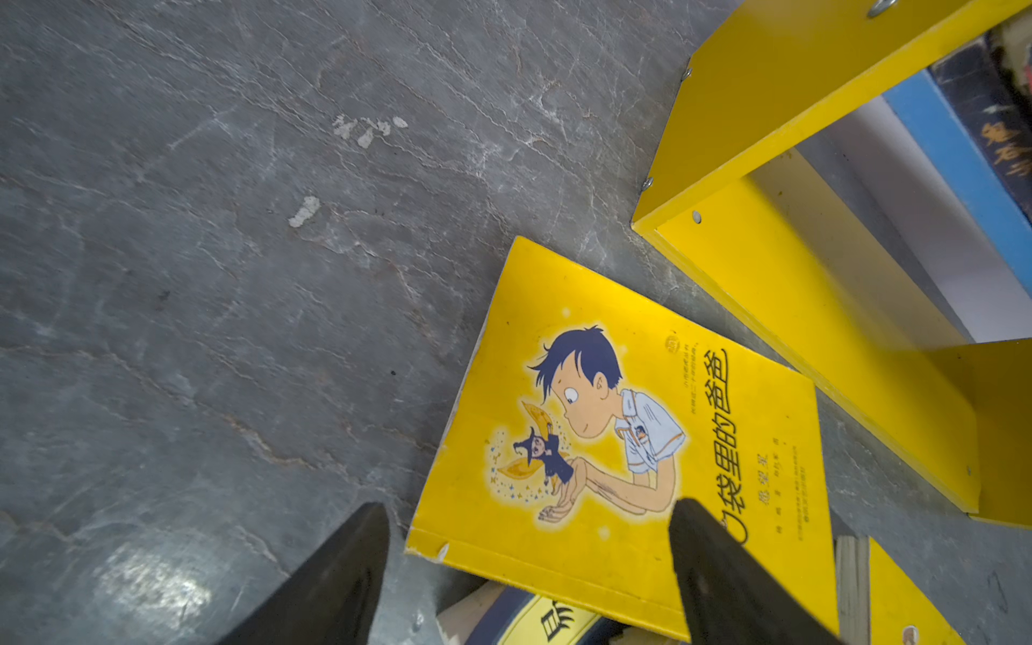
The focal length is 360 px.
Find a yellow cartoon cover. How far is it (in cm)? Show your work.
Location: (614, 413)
Edges: (611, 617), (707, 331)
Apparent span = √((707 − 611)² + (617 − 331)²) = 302 px
True span ≈ 14.6 cm
Distance = focal length × true span / apparent span = 360 × 14.6 / 302 = 17.4 cm
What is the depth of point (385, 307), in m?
0.175
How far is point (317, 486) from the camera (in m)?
0.150
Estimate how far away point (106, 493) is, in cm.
12.4
